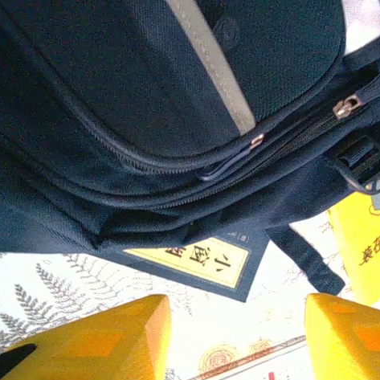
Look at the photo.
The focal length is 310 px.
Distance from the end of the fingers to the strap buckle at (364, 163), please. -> The gap is 137 millimeters.
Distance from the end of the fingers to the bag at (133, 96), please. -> The gap is 94 millimeters.
